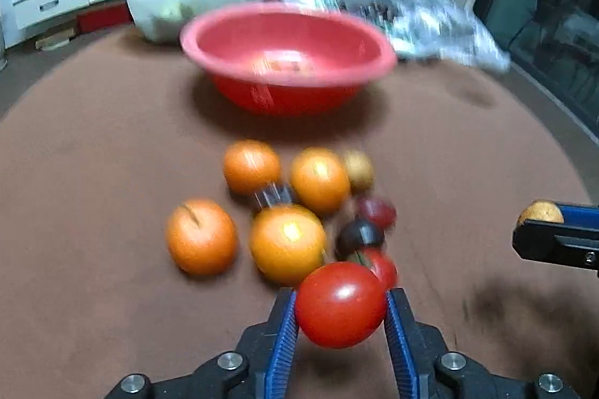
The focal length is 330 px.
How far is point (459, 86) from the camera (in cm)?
40.0
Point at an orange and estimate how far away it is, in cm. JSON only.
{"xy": [287, 238], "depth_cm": 15.9}
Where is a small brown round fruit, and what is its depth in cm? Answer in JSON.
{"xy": [541, 209], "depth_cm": 14.3}
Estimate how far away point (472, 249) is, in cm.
22.2
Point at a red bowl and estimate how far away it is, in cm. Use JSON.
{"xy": [275, 58], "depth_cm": 33.4}
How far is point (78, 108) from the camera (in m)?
0.238
